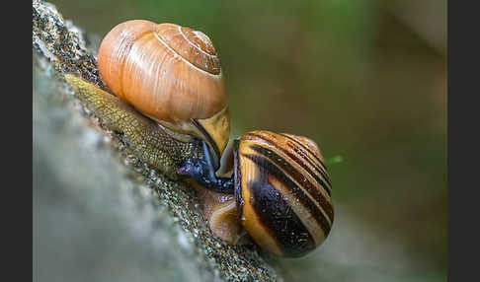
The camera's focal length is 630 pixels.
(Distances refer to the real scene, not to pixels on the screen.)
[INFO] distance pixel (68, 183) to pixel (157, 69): 3 cm
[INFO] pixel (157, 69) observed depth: 8 cm
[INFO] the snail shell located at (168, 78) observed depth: 8 cm
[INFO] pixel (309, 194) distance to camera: 9 cm
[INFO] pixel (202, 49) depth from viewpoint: 9 cm
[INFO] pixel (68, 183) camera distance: 6 cm
